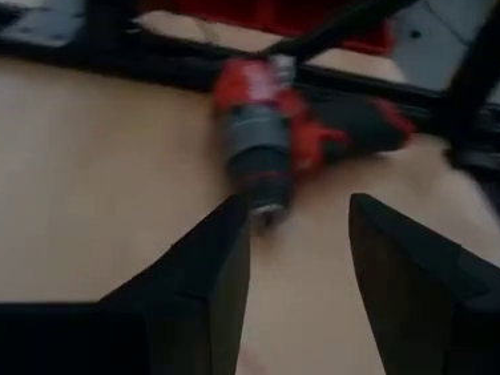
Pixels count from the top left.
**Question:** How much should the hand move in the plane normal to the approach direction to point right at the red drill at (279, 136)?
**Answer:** Right by 0.1 inches, down by 1.8 inches.

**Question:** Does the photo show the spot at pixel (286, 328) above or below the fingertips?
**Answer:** Below.

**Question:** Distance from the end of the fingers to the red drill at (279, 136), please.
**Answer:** 7.6 inches.

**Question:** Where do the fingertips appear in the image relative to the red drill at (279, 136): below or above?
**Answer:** Below.

